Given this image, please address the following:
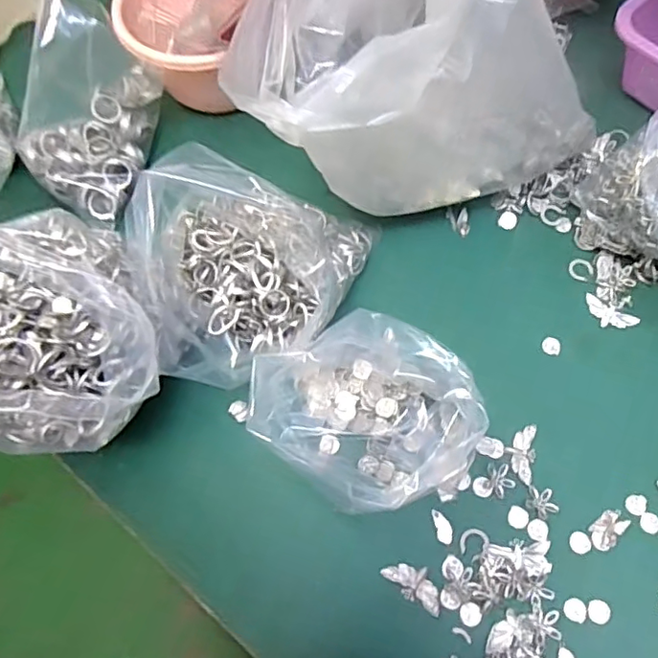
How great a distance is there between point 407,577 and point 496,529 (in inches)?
2.95

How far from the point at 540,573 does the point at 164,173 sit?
0.374 meters

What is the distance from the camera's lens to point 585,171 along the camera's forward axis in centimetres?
52.4

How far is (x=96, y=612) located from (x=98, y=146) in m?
0.911

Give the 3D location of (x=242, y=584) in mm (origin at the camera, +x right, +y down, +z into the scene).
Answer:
(-59, 185, 417)

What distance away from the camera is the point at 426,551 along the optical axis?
0.408 m

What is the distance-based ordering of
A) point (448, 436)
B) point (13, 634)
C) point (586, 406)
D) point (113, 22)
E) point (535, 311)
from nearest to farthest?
1. point (448, 436)
2. point (586, 406)
3. point (535, 311)
4. point (113, 22)
5. point (13, 634)

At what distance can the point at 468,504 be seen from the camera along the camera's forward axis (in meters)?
0.423

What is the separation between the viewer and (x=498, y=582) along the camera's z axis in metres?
0.389

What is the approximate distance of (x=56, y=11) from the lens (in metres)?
0.479

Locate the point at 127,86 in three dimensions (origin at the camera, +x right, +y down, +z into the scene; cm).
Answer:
(-17.5, -21.5, 55.9)

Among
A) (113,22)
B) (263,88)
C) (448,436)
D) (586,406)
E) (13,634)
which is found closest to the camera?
(263,88)

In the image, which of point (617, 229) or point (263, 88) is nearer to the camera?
point (263, 88)

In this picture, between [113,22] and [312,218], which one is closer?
[312,218]

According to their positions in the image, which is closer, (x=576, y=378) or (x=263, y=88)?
(x=263, y=88)

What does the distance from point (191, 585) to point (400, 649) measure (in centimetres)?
15.5

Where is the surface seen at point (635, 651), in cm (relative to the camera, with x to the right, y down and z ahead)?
(21.4, 22.6, 36.8)

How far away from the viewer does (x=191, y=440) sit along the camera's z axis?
467 millimetres

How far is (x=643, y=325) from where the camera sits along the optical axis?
1.543 ft

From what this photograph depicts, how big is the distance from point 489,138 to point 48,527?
3.563 feet

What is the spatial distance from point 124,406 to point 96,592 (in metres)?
0.899

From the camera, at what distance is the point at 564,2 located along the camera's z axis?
65.5 cm

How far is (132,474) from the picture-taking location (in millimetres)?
464
